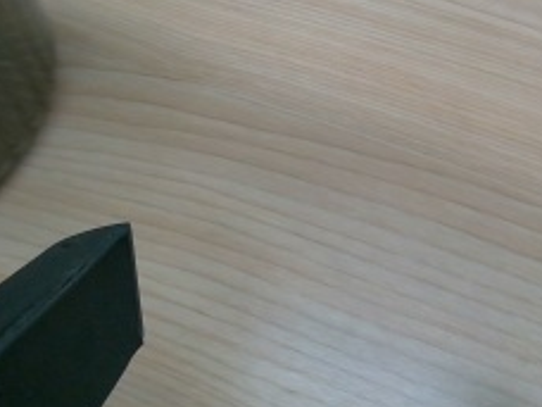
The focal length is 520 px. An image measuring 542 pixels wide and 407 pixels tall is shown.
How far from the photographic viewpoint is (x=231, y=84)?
0.644 ft

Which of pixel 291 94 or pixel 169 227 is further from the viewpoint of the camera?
pixel 291 94

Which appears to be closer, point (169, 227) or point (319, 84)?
point (169, 227)

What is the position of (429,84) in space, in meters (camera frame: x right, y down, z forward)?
(0.059, -0.044, 0.186)

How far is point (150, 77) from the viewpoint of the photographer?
0.202 m

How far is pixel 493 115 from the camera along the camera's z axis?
175 millimetres

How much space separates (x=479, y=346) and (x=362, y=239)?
0.045 m

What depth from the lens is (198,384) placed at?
0.452 ft

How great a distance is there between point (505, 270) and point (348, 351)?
2.05 inches

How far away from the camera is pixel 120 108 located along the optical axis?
0.195 metres

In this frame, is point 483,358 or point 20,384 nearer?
point 20,384

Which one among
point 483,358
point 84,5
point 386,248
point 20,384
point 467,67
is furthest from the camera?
point 84,5

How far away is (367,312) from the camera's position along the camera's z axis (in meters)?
0.142

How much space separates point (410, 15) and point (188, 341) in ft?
0.504

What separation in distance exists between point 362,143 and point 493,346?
0.078m

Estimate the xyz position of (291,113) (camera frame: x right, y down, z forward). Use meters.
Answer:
(0.008, -0.032, 0.185)

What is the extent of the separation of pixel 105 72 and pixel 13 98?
0.038m

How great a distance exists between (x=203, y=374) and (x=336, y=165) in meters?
0.077

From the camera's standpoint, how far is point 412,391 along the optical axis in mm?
130

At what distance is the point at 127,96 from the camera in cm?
19.8

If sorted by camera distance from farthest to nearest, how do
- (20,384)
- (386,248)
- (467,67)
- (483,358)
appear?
(467,67)
(386,248)
(483,358)
(20,384)

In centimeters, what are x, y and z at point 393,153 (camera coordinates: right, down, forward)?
(4.2, -1.7, 17.1)

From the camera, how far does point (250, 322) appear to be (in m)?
0.145
